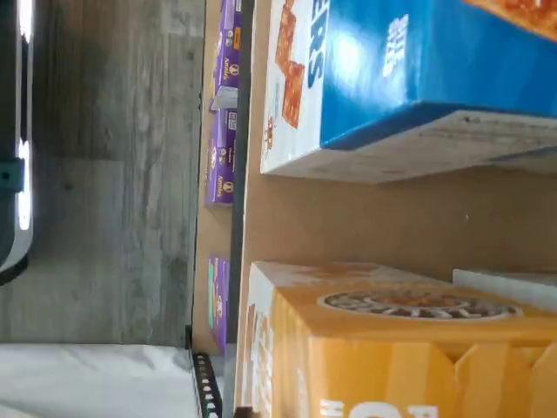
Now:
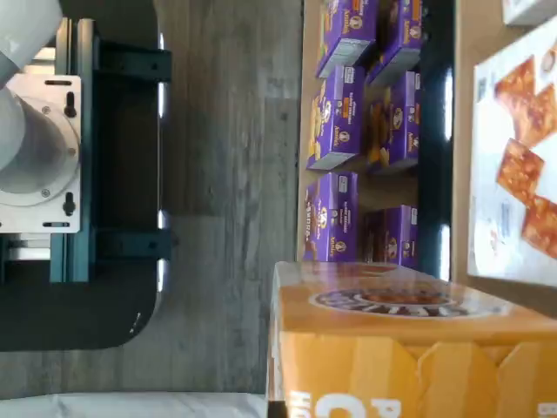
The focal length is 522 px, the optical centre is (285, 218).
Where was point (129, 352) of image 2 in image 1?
[17, 302]
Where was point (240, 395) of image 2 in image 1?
[137, 347]
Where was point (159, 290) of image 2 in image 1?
[23, 228]
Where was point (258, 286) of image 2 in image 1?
[160, 234]
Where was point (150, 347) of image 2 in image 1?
[41, 296]
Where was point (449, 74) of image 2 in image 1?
out of view
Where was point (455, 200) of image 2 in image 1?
[251, 92]
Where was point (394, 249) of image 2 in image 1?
hidden
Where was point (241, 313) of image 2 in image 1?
[141, 263]
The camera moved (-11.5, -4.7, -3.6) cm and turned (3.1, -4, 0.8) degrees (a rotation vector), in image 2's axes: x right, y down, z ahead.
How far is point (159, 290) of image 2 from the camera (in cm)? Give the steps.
Same point in image 1: (23, 228)
Lens distortion: small
Without the rotation = (23, 228) rotated by (-3.1, 4, -0.8) degrees = (67, 259)
Parallax in x = 67 − 159 = -92 px
Pixels from centre = 67 − 285 = -218 px
Depth = (focal length × move right − pixels from centre × move ahead) / parallax = (522 × (-11.5) − (-218) × (-3.6)) / (-92) = (-6003 − 784.8) / (-92) = -6787.8 / (-92) = 73.8 cm
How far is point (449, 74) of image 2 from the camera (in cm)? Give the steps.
Same point in image 1: out of view, so can't triangulate
Estimated depth ≈ 37.8 cm
